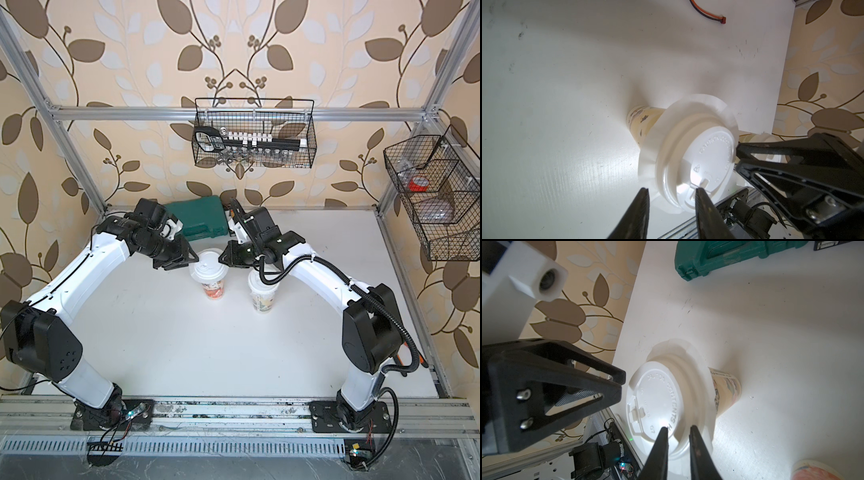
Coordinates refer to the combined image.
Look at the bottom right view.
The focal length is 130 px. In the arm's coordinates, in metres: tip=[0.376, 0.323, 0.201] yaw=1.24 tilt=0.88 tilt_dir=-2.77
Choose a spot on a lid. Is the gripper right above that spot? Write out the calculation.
Lid: pixel (658, 398)
Where the gripper would land: (682, 432)
Offset right in the picture: about -0.023 m
Offset up in the picture: about 0.022 m
Picture right, in the arm's axes = (cos(yaw), sin(yaw)) = (cos(1.24), sin(1.24)) = (0.325, 0.946)
Picture up, in the arm's axes = (-sin(yaw), cos(yaw)) = (-0.946, 0.325)
Move = offset right * picture right + offset up * picture up = -0.023 * (0.325, 0.946) + 0.022 * (-0.946, 0.325) = (-0.028, -0.015) m
New position = tip + move = (0.376, 0.323) + (-0.028, -0.015) = (0.348, 0.308) m
Length of the move = sqrt((-0.028)^2 + (-0.015)^2) = 0.032 m
Lined up (within 0.02 m)? 0.032 >= 0.02, so no
